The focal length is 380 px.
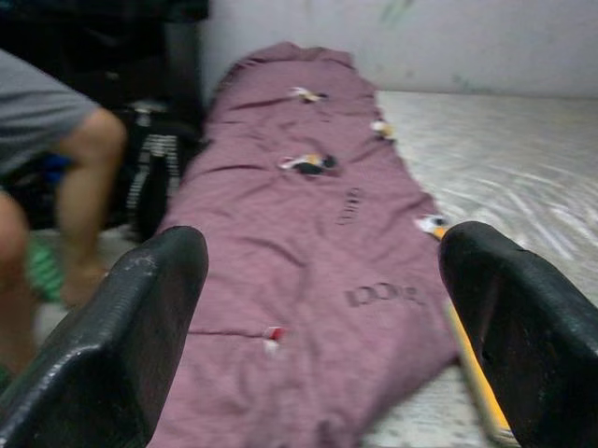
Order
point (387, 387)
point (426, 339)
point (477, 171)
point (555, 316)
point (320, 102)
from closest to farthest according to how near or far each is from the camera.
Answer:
1. point (555, 316)
2. point (387, 387)
3. point (426, 339)
4. point (477, 171)
5. point (320, 102)

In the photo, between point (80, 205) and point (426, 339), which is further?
point (80, 205)

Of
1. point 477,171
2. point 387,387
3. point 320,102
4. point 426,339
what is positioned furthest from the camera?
point 320,102

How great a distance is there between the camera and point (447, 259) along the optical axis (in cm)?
9.9

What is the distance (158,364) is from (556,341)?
0.069 meters

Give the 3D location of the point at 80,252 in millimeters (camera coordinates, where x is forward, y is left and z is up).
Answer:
(932, 544, -73)

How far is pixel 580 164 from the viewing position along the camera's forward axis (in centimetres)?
92.7

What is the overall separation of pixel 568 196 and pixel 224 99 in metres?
0.922

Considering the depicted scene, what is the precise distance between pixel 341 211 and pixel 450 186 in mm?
299

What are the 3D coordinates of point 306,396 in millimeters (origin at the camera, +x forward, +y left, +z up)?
(312, -3, -143)

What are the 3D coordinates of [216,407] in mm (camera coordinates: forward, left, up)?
(339, 77, -165)

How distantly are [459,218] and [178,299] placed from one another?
0.694 meters

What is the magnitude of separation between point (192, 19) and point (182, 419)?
1038 millimetres

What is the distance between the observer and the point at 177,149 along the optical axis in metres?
1.129

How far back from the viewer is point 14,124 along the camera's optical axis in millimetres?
760

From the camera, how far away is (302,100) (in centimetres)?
115.6

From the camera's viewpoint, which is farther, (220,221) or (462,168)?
(462,168)

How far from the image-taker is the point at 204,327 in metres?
0.428

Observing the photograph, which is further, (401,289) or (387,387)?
(401,289)

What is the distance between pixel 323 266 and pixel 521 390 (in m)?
0.390

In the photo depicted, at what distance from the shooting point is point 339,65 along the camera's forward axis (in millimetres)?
1333

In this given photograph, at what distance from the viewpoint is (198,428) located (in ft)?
1.093

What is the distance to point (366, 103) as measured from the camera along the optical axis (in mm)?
1181
